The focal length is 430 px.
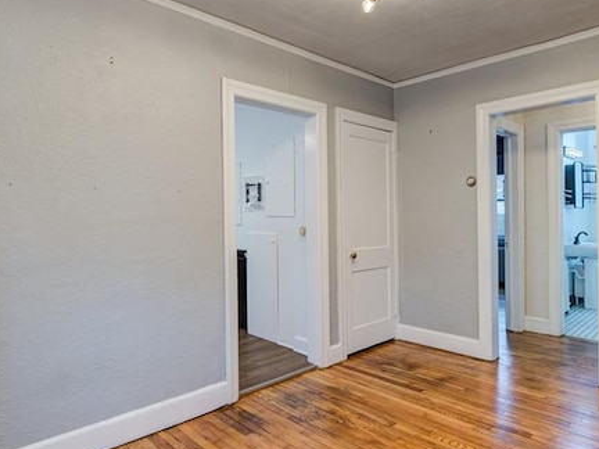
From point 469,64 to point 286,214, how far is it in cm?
205

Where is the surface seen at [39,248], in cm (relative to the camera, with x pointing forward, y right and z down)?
(218, -126, 11)

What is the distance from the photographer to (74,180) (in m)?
2.27

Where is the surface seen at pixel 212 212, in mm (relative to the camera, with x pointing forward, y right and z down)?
(2772, -544, -80)

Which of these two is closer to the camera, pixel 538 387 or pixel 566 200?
pixel 538 387

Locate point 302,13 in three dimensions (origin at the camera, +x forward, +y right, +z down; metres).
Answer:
(2.70, 0.03, -1.36)

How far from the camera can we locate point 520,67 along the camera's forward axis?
127 inches

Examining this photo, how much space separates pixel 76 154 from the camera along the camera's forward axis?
228 cm

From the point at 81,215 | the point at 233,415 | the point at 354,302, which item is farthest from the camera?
the point at 354,302

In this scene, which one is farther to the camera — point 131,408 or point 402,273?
point 402,273

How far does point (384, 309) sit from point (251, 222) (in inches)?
61.8

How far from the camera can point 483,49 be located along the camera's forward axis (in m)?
3.22

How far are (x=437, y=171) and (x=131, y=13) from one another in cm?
268

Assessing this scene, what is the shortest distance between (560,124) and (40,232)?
14.4ft

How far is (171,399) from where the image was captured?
2.63 meters

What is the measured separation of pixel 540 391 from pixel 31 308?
3122 millimetres

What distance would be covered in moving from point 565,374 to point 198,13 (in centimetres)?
364

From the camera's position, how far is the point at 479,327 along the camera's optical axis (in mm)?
3559

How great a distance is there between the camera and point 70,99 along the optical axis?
2247 mm

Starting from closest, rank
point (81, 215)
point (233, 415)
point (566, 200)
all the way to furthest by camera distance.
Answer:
point (81, 215) < point (233, 415) < point (566, 200)

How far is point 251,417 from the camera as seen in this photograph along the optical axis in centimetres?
269

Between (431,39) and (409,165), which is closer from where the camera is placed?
(431,39)

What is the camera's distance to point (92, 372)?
2.34m
